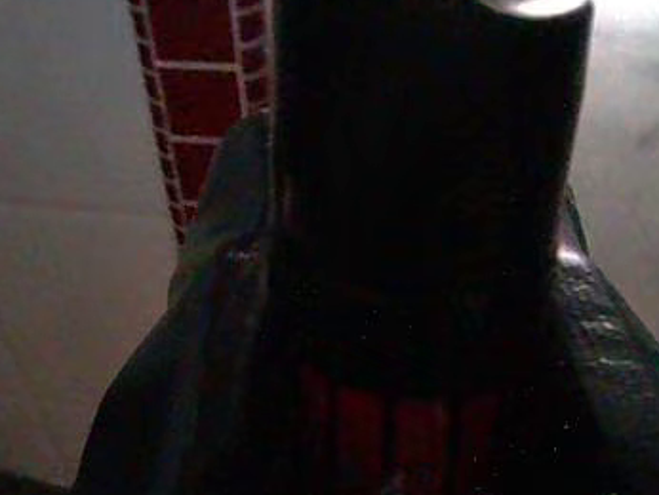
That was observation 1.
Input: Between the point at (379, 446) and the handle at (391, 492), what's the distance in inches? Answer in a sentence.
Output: The actual distance between the point at (379, 446) and the handle at (391, 492) is close to 0.2 in.
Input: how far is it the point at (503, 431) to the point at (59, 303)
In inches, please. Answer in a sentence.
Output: The distance of the point at (503, 431) from the point at (59, 303) is about 21.9 in.
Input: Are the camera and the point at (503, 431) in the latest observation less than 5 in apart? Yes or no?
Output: Yes.
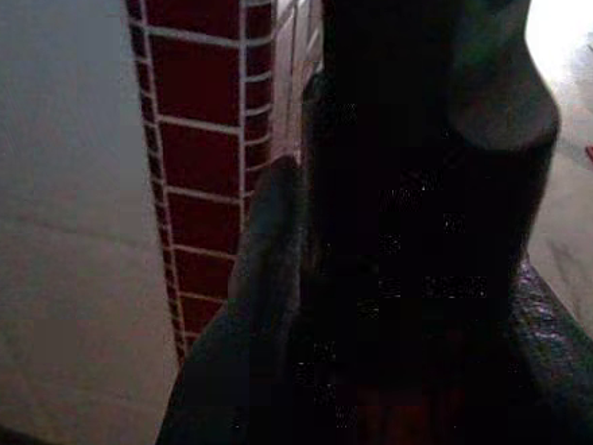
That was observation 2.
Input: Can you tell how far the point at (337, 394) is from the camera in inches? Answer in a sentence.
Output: The z-distance from the camera to the point at (337, 394) is 2.6 in.
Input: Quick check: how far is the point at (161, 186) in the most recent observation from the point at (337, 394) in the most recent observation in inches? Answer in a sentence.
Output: Between the point at (161, 186) in the most recent observation and the point at (337, 394) in the most recent observation, the distance is 11.0 in.
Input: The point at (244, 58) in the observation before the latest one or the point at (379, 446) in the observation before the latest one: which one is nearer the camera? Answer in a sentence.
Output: Between the point at (244, 58) in the observation before the latest one and the point at (379, 446) in the observation before the latest one, the one that comes first in depth is the point at (379, 446) in the observation before the latest one.
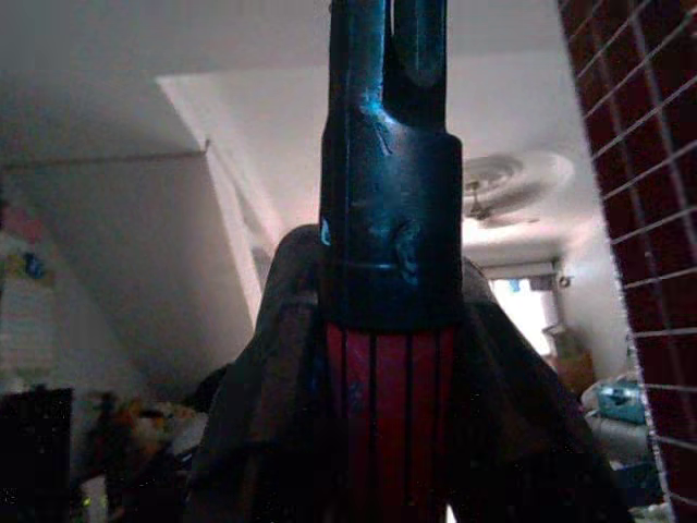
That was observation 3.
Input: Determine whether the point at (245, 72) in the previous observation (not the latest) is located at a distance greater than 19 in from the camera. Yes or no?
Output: No.
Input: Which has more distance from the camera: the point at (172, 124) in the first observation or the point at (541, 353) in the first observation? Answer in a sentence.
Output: Out of the point at (541, 353) in the first observation and the point at (172, 124) in the first observation, the one further from the camera is the point at (172, 124) in the first observation.
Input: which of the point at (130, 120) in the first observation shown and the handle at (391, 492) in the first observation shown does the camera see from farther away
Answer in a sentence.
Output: Of the two, the point at (130, 120) in the first observation shown and the handle at (391, 492) in the first observation shown, the farther is the point at (130, 120) in the first observation shown.
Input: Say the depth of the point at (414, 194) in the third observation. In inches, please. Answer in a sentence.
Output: The point at (414, 194) in the third observation is at a depth of 2.4 in.
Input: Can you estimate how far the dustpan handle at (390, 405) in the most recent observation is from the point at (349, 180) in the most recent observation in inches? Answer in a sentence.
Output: Between the point at (349, 180) in the most recent observation and the dustpan handle at (390, 405) in the most recent observation, the distance is 1.3 in.
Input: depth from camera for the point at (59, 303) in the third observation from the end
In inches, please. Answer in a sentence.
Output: The distance from the camera to the point at (59, 303) in the third observation from the end comes out to 23.0 in.
